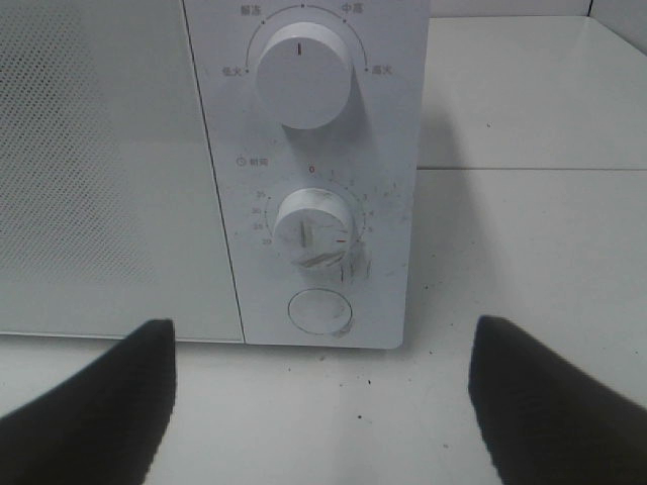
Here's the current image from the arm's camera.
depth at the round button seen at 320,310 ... 28.3 centimeters.
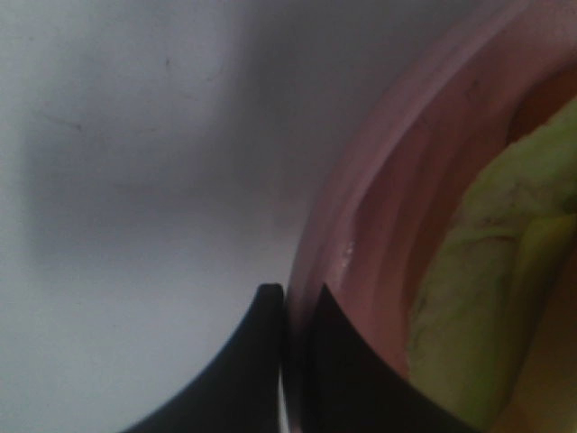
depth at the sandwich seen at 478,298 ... 11.1 centimeters.
